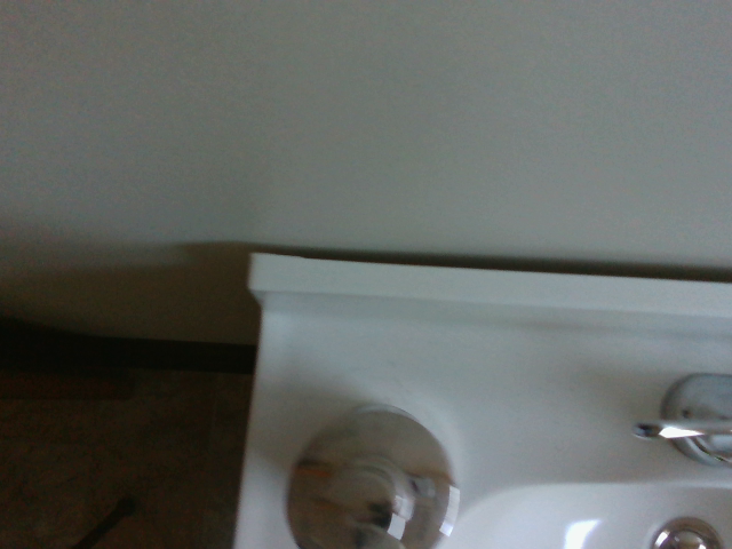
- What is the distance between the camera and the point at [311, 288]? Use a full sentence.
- Looking through the camera, the point at [311, 288] is about 13.4 in away.
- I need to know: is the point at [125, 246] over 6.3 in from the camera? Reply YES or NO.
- YES
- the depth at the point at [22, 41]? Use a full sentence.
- From the lens, the point at [22, 41] is about 6.4 in away.
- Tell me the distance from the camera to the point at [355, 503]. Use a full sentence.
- The camera is separated from the point at [355, 503] by 8.7 in.
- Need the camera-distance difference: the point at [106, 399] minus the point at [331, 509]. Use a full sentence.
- How much farther the point at [106, 399] is than the point at [331, 509] from the camera: 36.1 in.
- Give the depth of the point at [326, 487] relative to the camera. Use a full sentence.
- The estimated depth of the point at [326, 487] from the camera is 9.2 in.
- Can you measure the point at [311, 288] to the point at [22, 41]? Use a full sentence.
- The distance separating the point at [311, 288] and the point at [22, 41] is roughly 7.7 in.
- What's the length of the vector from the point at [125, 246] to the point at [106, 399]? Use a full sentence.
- The distance from the point at [125, 246] to the point at [106, 399] is 33.1 in.
